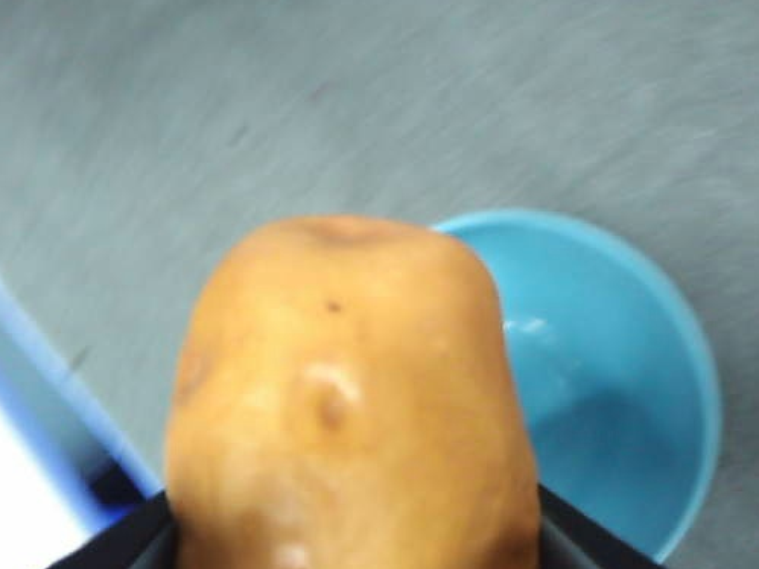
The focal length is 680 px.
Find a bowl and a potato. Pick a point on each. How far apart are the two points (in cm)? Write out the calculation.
Bowl: pixel (619, 390), depth ≈ 23.9 cm
Potato: pixel (349, 472), depth ≈ 8.6 cm
Difference in the image plane ≈ 9.1 cm
Depth difference = 23.9 - 8.6 = 15.3 cm
Straight-line distance = √(difference in the image plane² + depth difference²) = √(9.1² + 15.3²) = 17.8 cm
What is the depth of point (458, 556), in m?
0.087
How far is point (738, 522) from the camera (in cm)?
25.2
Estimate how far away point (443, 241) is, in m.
0.109
